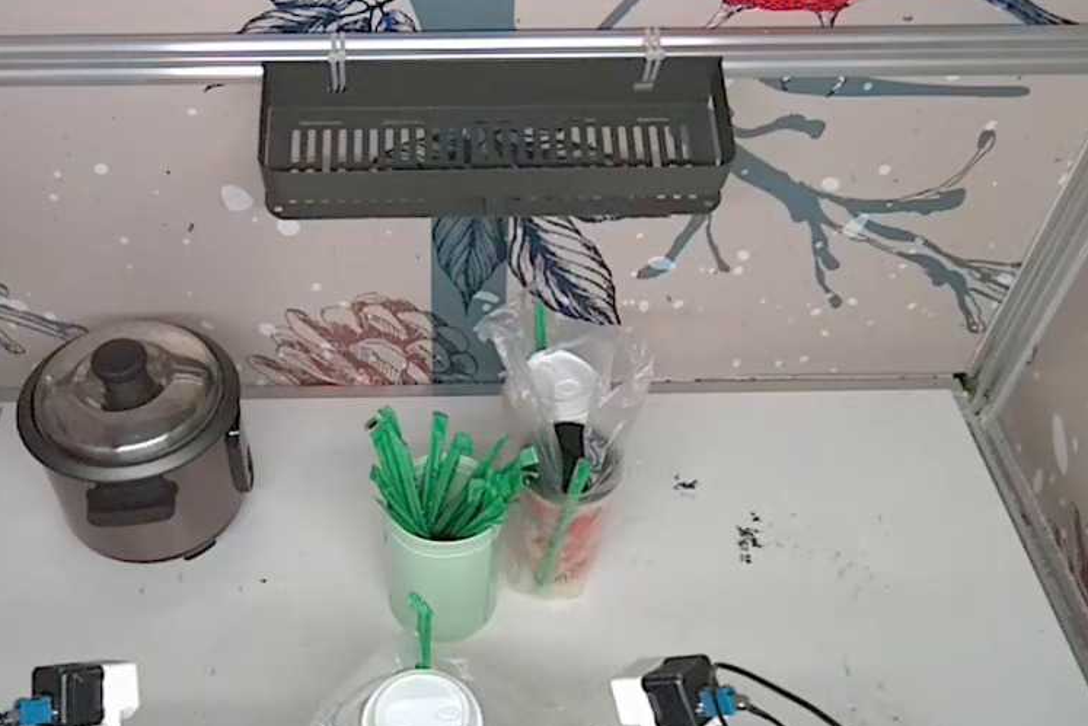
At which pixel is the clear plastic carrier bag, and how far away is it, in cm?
(574, 384), 99.2 cm
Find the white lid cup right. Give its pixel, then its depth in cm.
(568, 379), 99.6 cm
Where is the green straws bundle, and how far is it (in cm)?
(449, 490), 98.0 cm
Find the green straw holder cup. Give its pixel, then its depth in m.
(456, 579), 0.924 m
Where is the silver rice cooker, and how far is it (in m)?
(140, 439), 0.944 m
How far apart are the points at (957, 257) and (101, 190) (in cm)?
91.7
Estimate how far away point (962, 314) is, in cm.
121.0
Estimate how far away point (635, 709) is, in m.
0.551
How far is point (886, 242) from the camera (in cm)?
113.8
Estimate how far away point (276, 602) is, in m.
1.081
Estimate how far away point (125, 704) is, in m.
0.569
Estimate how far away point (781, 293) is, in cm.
119.4
